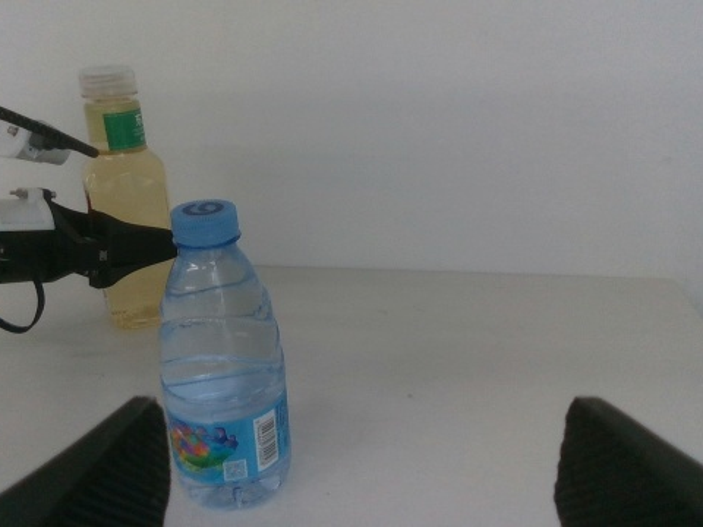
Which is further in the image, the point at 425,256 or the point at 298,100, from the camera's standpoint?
the point at 425,256

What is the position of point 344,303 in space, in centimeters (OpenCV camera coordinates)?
(-0.6, 3.6, 58.7)

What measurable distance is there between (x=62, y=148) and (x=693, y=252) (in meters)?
0.539

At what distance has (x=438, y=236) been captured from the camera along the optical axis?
639 millimetres

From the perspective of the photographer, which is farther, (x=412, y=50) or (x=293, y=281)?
(x=293, y=281)

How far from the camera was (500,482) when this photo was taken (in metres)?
0.376

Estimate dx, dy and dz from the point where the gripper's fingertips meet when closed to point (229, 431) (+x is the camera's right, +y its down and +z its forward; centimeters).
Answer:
(-6.4, 5.2, 20.9)

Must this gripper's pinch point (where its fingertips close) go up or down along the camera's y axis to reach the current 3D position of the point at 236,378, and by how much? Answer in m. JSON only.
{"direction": "down", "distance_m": 0.025}

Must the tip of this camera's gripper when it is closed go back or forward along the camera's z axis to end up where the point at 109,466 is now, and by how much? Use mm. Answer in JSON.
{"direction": "back", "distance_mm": 28}

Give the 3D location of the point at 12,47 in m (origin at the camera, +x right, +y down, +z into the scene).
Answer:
(-0.319, -0.204, 0.618)

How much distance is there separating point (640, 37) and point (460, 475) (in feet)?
1.270

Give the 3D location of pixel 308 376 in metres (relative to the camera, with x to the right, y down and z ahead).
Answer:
(-0.031, 0.082, 0.478)

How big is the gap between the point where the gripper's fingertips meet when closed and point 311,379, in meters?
0.360

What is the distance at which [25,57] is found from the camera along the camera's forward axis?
2.036 ft

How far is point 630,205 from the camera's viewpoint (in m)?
0.604

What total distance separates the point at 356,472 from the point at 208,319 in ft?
0.448

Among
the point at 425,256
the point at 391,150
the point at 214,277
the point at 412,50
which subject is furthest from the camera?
the point at 425,256

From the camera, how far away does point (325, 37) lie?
57.7cm

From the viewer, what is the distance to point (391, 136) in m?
0.605

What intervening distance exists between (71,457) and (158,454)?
0.022m

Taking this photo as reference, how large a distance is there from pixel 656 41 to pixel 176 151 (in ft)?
1.420

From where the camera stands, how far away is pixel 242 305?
0.319 meters

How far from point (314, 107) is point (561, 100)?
216mm

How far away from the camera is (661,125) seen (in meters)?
0.573

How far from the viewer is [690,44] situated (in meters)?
0.545

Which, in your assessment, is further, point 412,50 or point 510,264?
point 510,264

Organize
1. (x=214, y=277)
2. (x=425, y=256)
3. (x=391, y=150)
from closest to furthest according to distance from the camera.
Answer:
(x=214, y=277)
(x=391, y=150)
(x=425, y=256)
